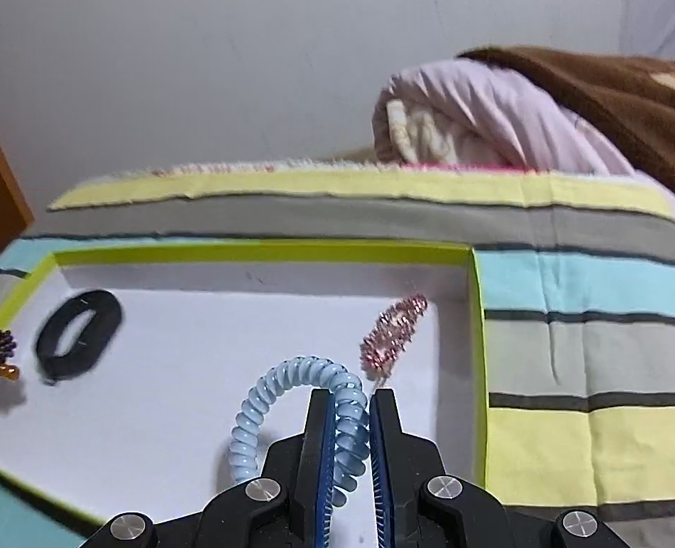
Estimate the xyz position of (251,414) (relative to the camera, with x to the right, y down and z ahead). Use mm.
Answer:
(-28, 44, 132)

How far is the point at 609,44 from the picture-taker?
1.235 m

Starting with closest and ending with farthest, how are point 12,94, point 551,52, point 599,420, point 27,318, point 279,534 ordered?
point 279,534 < point 599,420 < point 27,318 < point 551,52 < point 12,94

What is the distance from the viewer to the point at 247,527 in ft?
0.214

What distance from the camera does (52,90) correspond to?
3.161 ft

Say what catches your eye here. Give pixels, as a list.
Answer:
- black band (80,332)
- light-blue spiral hair tie (275,388)

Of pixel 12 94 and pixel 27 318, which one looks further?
pixel 12 94

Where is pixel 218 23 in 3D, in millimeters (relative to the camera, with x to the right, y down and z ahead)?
(-314, -664, 989)

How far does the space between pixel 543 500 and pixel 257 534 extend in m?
0.116

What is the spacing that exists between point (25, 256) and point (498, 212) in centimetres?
39.9

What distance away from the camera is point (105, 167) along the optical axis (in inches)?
45.46

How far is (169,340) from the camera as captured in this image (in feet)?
0.731

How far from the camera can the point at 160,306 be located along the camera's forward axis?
0.244 metres

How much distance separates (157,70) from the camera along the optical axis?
3.373 ft

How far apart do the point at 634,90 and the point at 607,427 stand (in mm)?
498

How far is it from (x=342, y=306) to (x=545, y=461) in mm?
124

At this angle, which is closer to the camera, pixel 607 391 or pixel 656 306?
pixel 607 391

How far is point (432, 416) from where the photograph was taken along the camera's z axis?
0.553ft
